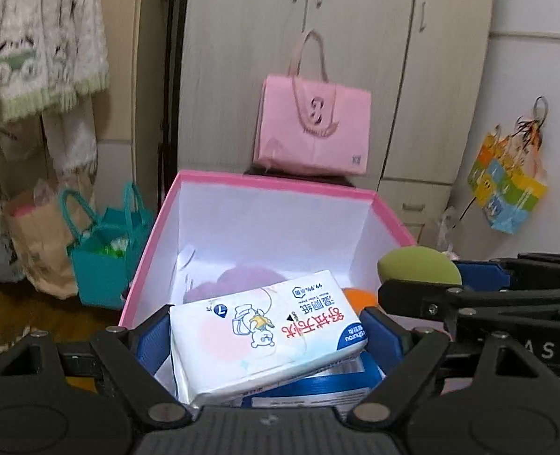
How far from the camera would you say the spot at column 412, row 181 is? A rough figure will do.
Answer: ~123 cm.
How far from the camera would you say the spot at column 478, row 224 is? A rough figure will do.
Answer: ~113 cm.
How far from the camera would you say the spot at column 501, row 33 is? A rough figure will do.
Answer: ~95 cm.
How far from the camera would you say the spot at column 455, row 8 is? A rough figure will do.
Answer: ~91 cm.
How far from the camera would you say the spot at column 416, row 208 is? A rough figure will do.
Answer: ~130 cm.
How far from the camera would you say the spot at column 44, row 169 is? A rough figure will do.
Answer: ~105 cm.
